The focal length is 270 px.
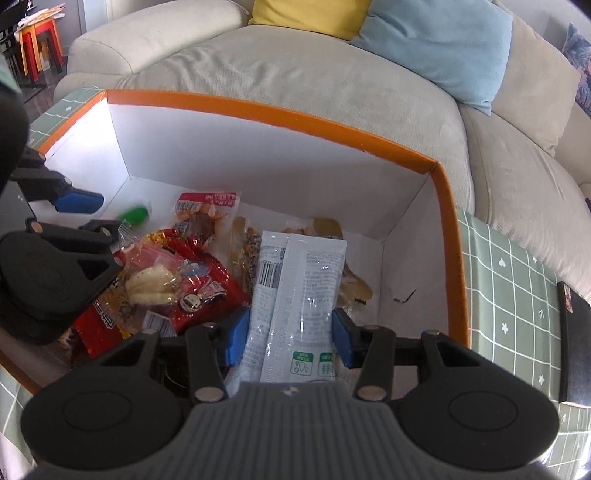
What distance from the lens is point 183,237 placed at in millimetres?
202

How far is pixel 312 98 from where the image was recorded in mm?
412

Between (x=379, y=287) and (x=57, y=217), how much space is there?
0.296 metres

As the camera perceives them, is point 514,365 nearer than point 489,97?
Yes

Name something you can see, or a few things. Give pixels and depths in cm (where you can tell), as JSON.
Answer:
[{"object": "white-grey snack packet", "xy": [296, 295], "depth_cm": 15.0}, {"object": "box", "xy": [449, 235], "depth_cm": 15.3}, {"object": "black notebook", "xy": [574, 347]}, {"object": "green checked tablecloth", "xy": [517, 295], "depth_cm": 27.5}]

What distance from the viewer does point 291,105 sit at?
39.8cm

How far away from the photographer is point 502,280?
0.284 metres

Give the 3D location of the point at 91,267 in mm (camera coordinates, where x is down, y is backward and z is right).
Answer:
(9, -108, -96)

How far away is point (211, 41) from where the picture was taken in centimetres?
52.3

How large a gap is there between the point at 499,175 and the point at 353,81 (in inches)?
13.55

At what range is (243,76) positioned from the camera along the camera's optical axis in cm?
42.2

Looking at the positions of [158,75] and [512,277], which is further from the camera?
[158,75]

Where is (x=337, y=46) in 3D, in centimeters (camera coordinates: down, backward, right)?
(-53.9, -58.3, 12.1)

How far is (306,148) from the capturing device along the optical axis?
202mm

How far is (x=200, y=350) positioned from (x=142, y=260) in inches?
4.08

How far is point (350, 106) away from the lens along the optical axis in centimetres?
41.5

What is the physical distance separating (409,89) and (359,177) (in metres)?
0.467

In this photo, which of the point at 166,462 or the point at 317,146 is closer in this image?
the point at 166,462
